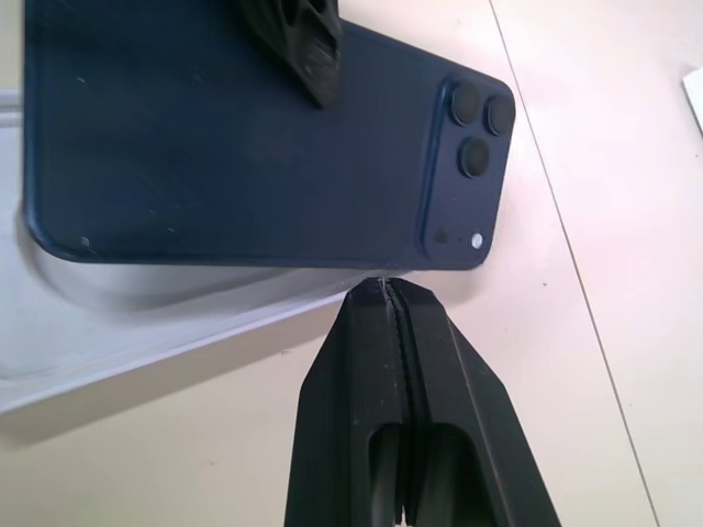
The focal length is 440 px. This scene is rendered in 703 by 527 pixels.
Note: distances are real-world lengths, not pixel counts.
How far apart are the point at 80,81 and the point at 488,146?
5.44 inches

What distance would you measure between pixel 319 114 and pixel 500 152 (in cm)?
8.5

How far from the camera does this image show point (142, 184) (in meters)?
0.11

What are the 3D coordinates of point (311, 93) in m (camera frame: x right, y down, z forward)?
(-0.010, -0.047, 0.120)

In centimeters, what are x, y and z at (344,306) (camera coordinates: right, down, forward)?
(0.0, 0.8, 8.1)

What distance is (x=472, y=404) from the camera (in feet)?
0.20

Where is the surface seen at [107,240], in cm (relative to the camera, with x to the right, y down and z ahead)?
(-5.8, -0.5, 10.5)

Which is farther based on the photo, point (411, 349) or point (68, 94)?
point (68, 94)

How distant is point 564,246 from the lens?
10.06 inches

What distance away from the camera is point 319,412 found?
0.06 meters

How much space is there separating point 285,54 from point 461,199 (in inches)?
3.51

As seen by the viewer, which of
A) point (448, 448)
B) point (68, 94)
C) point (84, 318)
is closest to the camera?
point (448, 448)

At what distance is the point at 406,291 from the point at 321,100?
6.7 centimetres

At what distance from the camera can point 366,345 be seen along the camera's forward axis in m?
0.07

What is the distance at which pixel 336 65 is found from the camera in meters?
0.12

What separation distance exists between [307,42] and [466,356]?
3.49 inches

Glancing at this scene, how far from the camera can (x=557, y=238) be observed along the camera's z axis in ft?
0.83

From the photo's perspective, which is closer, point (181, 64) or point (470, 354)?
point (470, 354)

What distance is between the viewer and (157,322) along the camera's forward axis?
142mm

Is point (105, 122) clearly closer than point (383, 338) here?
No

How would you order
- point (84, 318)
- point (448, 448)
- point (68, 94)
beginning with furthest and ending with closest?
point (84, 318), point (68, 94), point (448, 448)

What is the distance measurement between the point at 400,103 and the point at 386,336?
102mm

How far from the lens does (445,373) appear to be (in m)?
0.06
